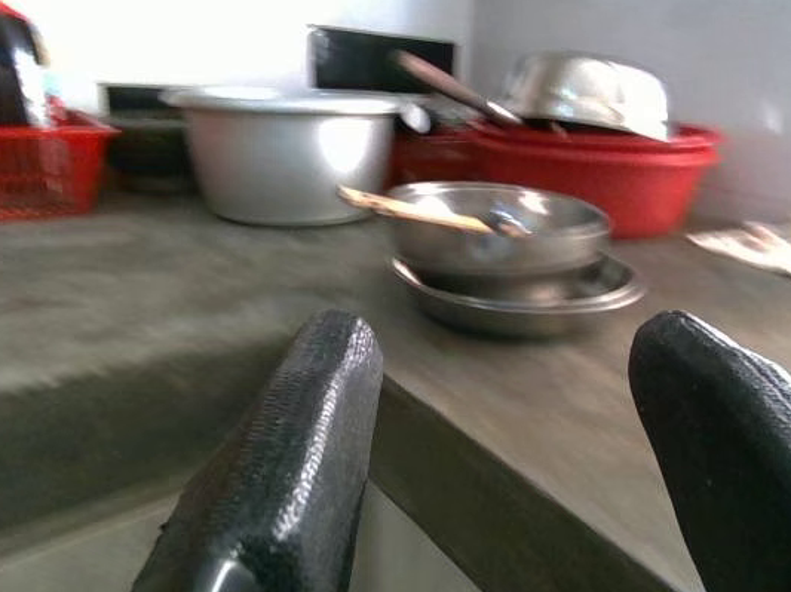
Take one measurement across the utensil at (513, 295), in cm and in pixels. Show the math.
Physical span ≈ 14.6 cm
Edge pixels: (414, 299), (642, 292)
Apparent span = √((642 − 414)² + (299 − 292)²) = 228 px
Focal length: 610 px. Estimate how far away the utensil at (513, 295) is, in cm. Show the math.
Distance = focal length × physical span / apparent span = 610 × 14.6 / 228 = 39.1 cm
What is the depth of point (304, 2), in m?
0.885
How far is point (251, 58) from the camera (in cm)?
86.5
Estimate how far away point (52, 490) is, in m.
0.308
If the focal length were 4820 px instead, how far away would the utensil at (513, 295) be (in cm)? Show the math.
Distance = focal length × physical span / apparent span = 4820 × 14.6 / 228 = 308.6 cm
